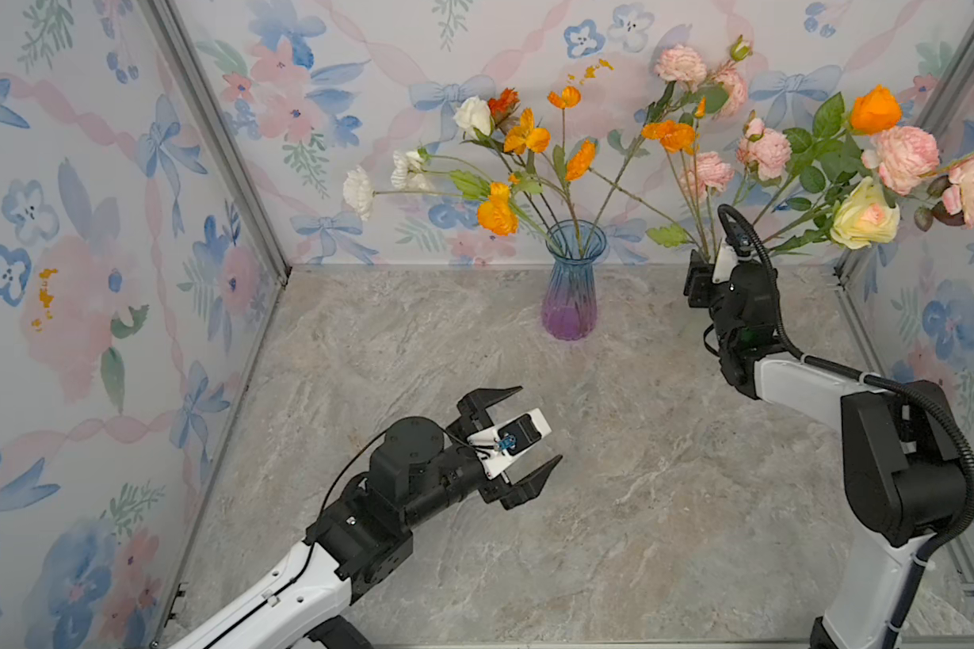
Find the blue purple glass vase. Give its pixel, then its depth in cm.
(569, 313), 108.3 cm
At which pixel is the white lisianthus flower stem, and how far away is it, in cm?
(414, 169), 81.3 cm
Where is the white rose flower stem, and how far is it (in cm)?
(474, 115), 83.8 cm
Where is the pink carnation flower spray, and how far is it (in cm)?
(726, 94), 91.0 cm
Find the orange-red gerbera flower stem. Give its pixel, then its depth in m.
(502, 110), 0.883 m
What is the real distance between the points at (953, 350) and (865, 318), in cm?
25.9
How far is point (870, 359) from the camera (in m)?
1.119
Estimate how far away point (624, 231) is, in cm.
118.8
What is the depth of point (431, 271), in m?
1.231
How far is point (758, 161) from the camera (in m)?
0.812
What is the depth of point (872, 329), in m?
1.194
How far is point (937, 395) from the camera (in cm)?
55.3
